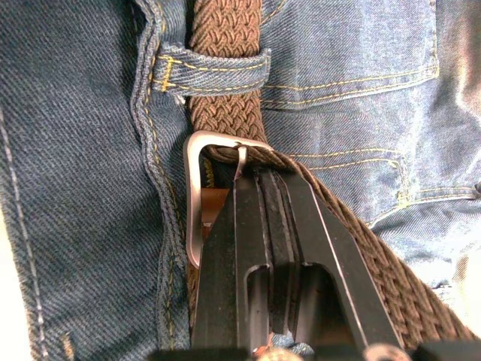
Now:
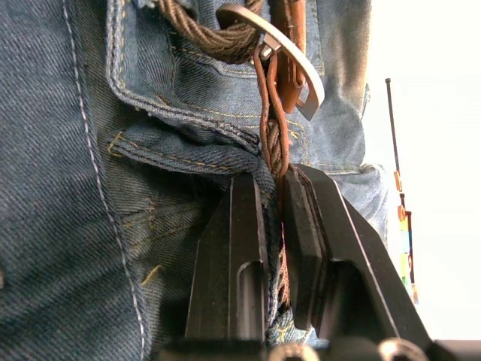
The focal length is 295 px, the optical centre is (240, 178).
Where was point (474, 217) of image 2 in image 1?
out of view
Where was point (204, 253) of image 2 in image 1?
on the gripper
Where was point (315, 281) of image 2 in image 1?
on the gripper
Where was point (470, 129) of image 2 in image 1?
out of view
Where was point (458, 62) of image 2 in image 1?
out of view
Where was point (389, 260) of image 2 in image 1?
on the gripper
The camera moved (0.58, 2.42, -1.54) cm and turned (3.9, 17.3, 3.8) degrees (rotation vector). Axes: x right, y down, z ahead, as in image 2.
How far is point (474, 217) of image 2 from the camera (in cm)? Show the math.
Match in image 1: out of view, so can't triangulate
Estimated depth: about 53.9 cm
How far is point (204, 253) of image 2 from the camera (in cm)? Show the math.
Match in image 1: it moves with the camera, so can't triangulate
Estimated depth: about 6.3 cm
